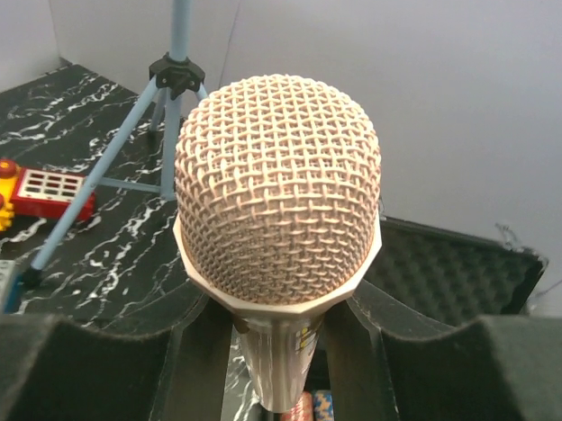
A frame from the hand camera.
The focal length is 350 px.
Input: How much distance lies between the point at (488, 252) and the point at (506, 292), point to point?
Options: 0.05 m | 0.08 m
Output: 0.08 m
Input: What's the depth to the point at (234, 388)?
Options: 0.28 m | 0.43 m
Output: 0.43 m
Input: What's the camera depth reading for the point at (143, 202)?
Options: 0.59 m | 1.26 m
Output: 0.59 m
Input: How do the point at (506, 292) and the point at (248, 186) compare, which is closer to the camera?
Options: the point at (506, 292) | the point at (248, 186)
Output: the point at (248, 186)
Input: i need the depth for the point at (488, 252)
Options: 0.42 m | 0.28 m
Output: 0.42 m
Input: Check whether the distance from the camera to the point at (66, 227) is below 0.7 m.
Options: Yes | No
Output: Yes
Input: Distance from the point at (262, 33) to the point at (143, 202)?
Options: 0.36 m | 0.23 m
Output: 0.36 m
